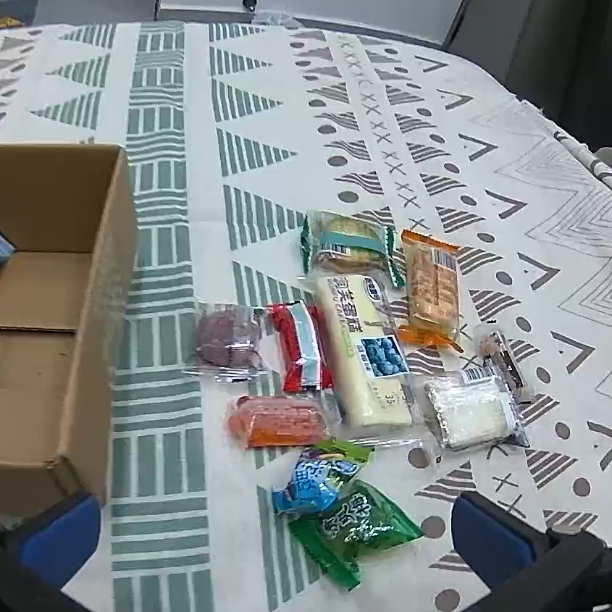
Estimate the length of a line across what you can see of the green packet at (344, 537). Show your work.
Real size ≈ 5.5 cm
Endpoints: (314, 560), (392, 501)
Size in pixels = sqrt((392 - 314)^2 + (560 - 501)^2) = 98 px
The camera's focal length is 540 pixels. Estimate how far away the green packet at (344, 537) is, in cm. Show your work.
Distance = focal length * real size / size in pixels = 540 * 5.5 / 98 = 30.3 cm
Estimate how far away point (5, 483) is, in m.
0.20
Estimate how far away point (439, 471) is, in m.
0.33
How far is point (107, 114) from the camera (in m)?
0.46
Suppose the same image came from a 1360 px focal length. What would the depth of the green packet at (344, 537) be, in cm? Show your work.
Distance = focal length * real size / size in pixels = 1360 * 5.5 / 98 = 76.3 cm
